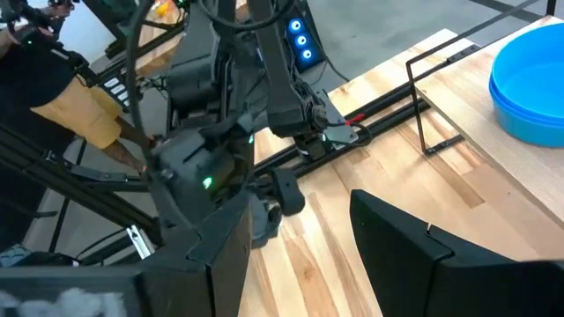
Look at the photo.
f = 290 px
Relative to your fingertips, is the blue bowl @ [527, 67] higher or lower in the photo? Higher
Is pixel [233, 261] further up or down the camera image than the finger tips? Down
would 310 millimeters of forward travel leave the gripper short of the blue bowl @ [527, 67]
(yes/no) No
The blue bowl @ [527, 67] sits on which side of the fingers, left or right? Right
